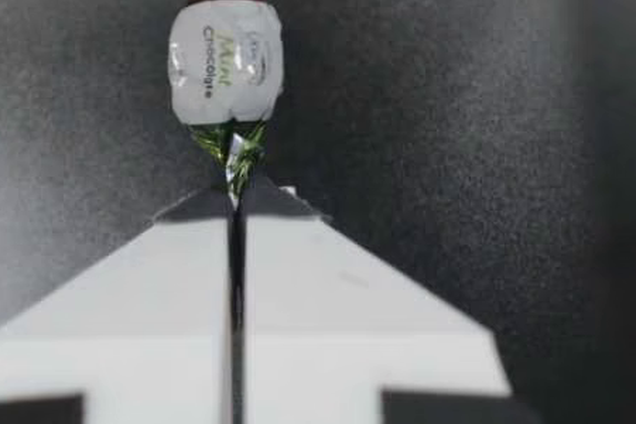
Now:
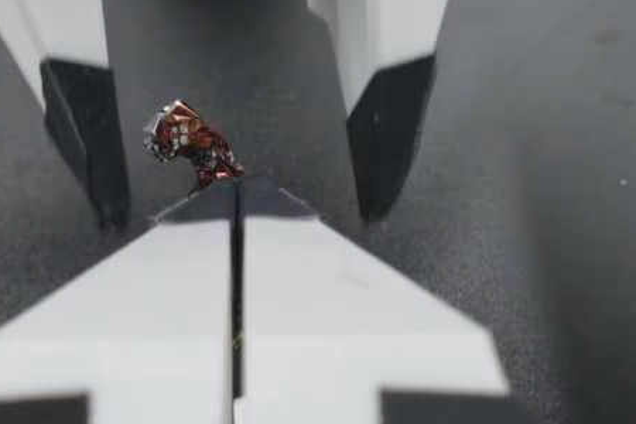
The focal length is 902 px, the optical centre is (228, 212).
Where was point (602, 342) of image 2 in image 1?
[634, 134]
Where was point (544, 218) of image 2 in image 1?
[588, 4]
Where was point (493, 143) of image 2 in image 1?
out of view
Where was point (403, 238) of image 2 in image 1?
[442, 26]
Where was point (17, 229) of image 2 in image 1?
[51, 19]
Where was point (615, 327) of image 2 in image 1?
out of view
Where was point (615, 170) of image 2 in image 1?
out of view
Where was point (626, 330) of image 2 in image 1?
out of view
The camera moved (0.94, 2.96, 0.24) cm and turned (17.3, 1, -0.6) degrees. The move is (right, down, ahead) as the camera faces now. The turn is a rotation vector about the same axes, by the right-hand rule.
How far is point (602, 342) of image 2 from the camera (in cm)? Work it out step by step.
Same point in image 1: (634, 134)
Lens distortion: small
With the camera's turn undone = (634, 134) rotated by (-17.3, -1, 0.6) degrees = (623, 413)
Shift in y = 413 - 342 = 71 px
Pixels from centre = 413 - 212 = 201 px
Depth = (focal length * move down - pixels from centre * move ahead) / shift = (902 * 2.96 - 201 * 0.24) / 71 = (2669.92 - 48.24) / 71 = 2621.68 / 71 = 36.9 cm
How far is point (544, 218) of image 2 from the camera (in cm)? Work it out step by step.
Same point in image 1: (588, 4)
Lens distortion: small
With the camera's turn undone = (588, 4) rotated by (-17.3, -1, 0.6) degrees = (563, 284)
Shift in y = 284 - 218 = 66 px
Pixels from centre = 284 - 212 = 72 px
Depth = (focal length * move down - pixels from centre * move ahead) / shift = (902 * 2.96 - 72 * 0.24) / 66 = (2669.92 - 17.28) / 66 = 2652.64 / 66 = 40.2 cm
